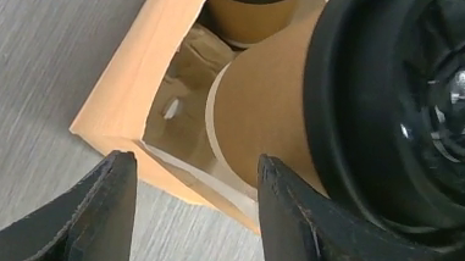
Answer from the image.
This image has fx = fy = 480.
Input: Sideways move to line up with the black lid seen at <431, 72>, please. No need to be exact.
Output: 6 cm right
Input: The black lid seen at <431, 72> is how far from the camera? No need to be exact.
Output: 12 cm
